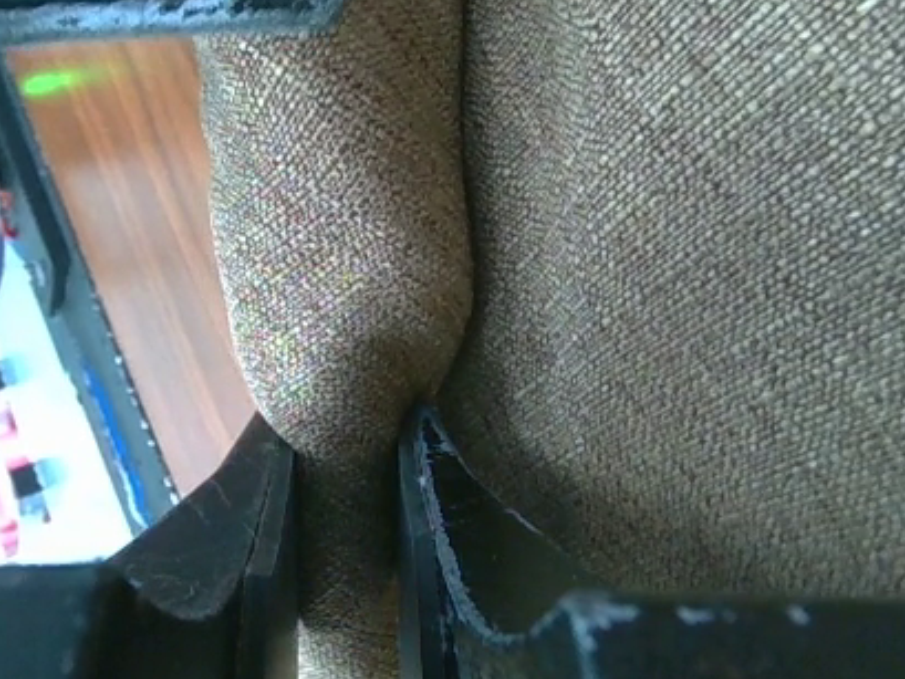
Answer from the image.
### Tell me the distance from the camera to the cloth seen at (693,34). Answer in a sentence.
The camera is 8.2 cm from the cloth.

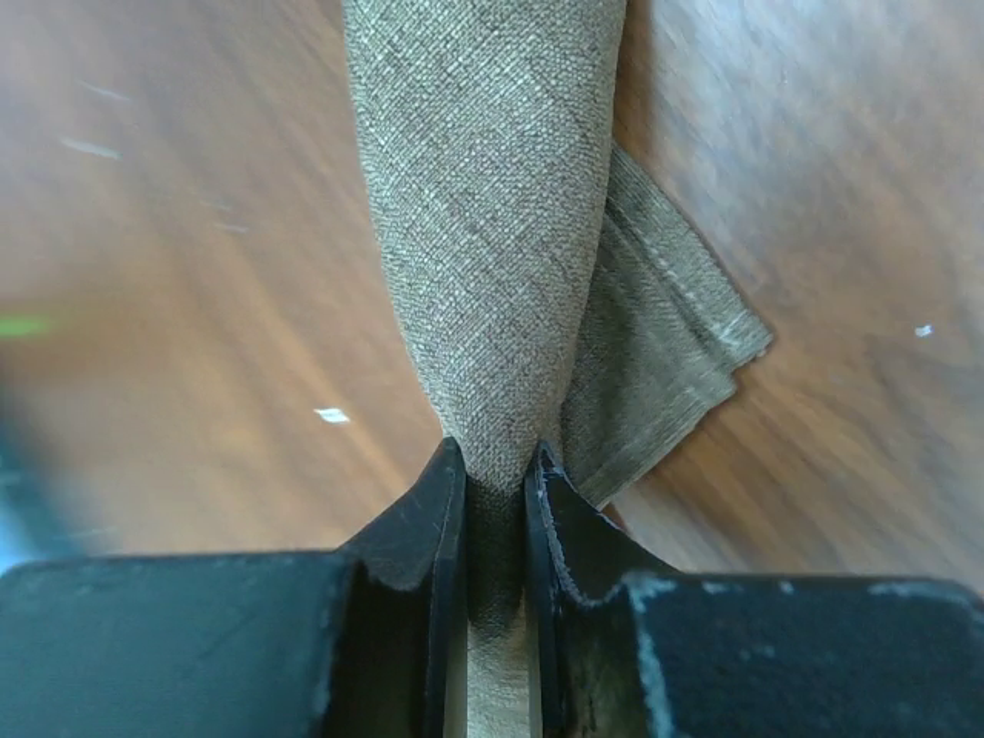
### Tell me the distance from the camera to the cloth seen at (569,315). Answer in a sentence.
The camera is 12.0 cm from the cloth.

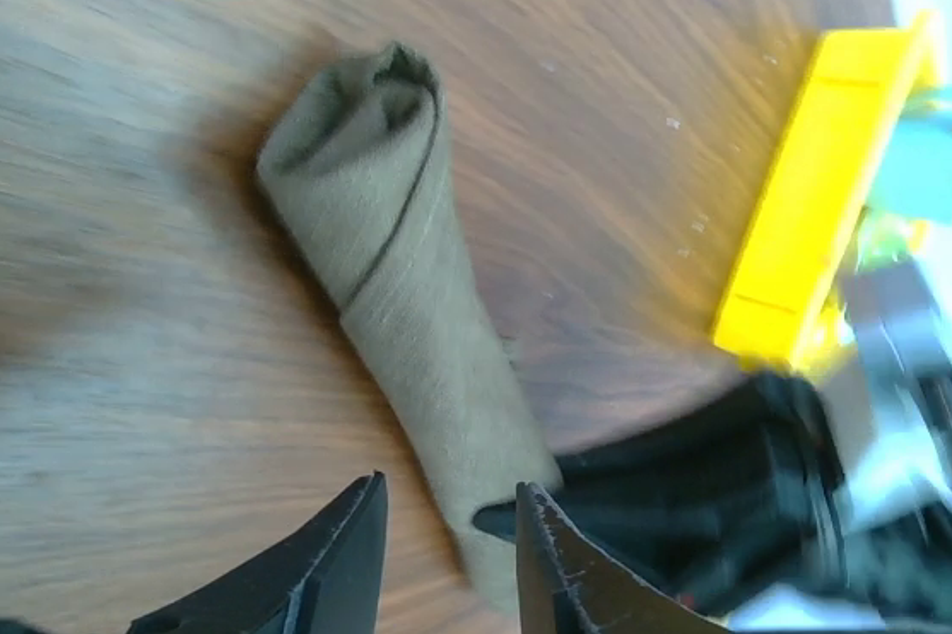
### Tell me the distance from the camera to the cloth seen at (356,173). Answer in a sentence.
The camera is 16.8 cm from the cloth seen at (356,173).

